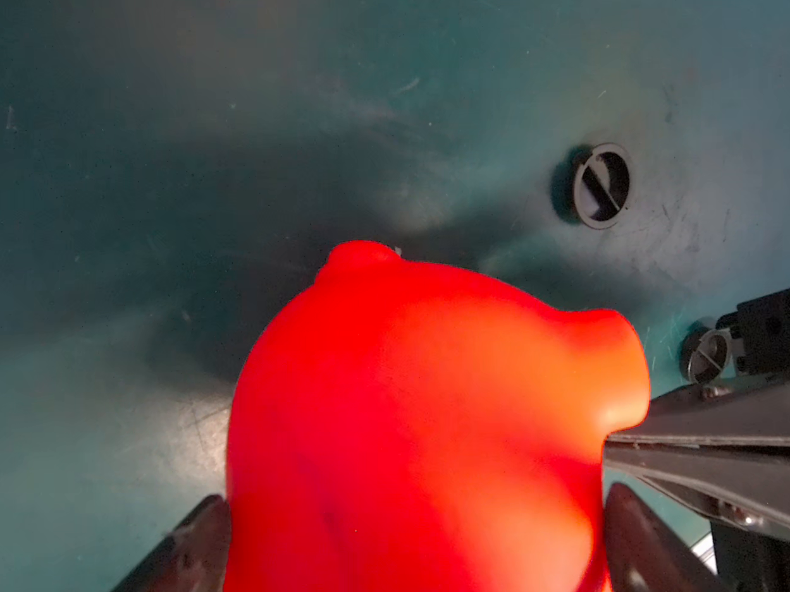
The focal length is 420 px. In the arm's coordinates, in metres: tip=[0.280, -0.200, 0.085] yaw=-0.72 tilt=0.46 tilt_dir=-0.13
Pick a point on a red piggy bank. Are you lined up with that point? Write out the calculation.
Red piggy bank: pixel (433, 400)
Going straight down, the gripper lands at: (413, 477)
Error right in the image ≈ 0.003 m
Error up in the image ≈ 0.020 m
Image right, in the arm's axes = (cos(yaw), sin(yaw)) = (cos(-0.72), sin(-0.72)) = (0.752, -0.659)
Image up, in the arm's axes = (-sin(yaw), cos(yaw)) = (0.659, 0.752)
Move = error right × image right + error up × image up = 0.003 × (0.752, -0.659) + 0.020 × (0.659, 0.752) = (0.015, 0.013) m
New position = tip + move = (0.280, -0.200) + (0.015, 0.013) = (0.295, -0.187) m
Distance to move = √(0.015² + 0.013²) = 0.01985 m
Lined up (within 0.02 m)? 0.01985 < 0.02, so yes
